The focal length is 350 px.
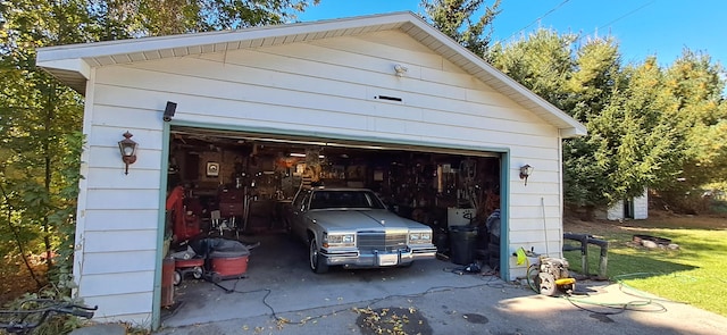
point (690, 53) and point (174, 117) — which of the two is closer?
point (174, 117)

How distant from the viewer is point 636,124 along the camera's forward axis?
44.1 feet

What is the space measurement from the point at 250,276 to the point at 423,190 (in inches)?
219

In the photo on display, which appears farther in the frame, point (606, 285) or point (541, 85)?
point (541, 85)

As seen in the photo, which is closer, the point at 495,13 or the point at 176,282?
the point at 176,282

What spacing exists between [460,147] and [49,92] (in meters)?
5.64

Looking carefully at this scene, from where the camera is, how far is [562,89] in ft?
47.0

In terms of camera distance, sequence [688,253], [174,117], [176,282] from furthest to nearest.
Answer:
[688,253]
[176,282]
[174,117]

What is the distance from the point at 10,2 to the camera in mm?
4605

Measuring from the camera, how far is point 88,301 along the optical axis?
3447mm

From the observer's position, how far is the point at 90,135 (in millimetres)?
3500

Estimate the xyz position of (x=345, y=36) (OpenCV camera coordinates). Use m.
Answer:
(-0.24, -1.80, 4.86)

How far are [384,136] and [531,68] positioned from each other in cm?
1262

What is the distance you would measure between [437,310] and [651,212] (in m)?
19.3

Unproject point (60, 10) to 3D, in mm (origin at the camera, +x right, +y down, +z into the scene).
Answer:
(-4333, -2244, 5047)

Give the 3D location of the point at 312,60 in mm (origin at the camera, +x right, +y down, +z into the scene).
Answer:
(-665, -1404, 4637)

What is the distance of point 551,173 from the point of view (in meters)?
6.25

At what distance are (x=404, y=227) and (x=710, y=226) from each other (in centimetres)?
1607

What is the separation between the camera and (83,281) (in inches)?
136

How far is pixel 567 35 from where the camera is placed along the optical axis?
15.3m

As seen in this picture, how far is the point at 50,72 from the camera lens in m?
3.33

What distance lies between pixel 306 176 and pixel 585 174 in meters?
10.5

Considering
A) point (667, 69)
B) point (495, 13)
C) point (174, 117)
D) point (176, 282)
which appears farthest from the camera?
point (667, 69)
